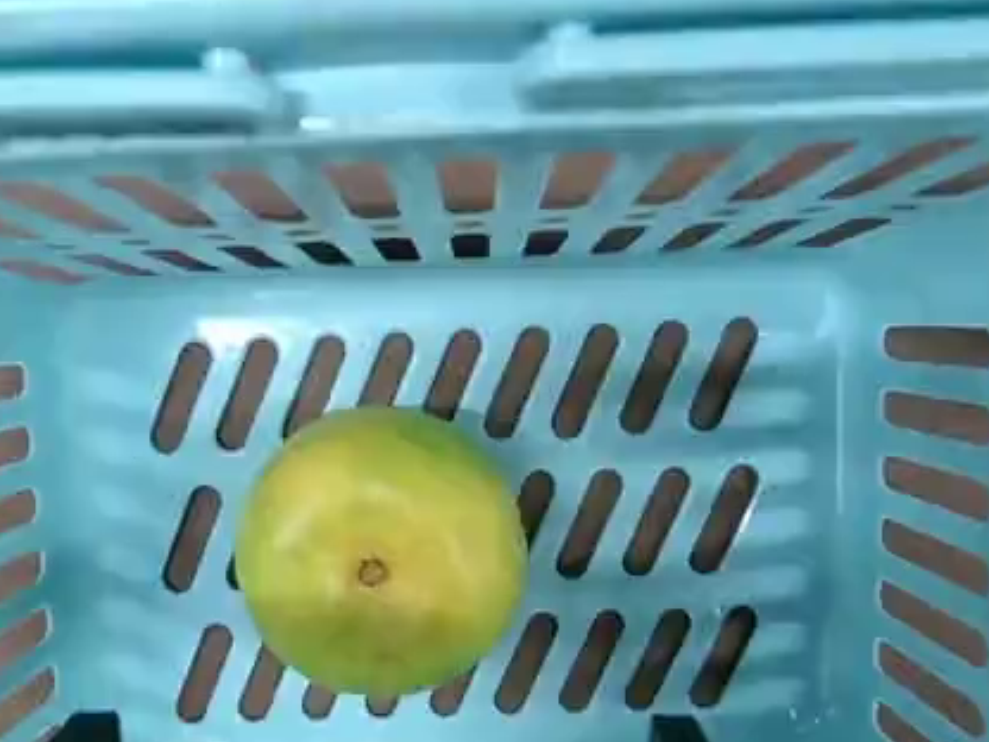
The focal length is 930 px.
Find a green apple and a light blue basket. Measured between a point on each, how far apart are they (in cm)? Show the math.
Green apple: at (379, 550), depth ≈ 24.0 cm
Light blue basket: at (490, 191), depth ≈ 17.3 cm
Difference across the image ≈ 8.0 cm
Depth difference = 24.0 - 17.3 = 6.7 cm
Distance = √(difference across the image² + depth difference²) = √(8.0² + 6.7²) = 10.4 cm
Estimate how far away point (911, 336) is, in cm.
25.6
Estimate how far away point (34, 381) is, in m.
0.284
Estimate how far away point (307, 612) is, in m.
0.242
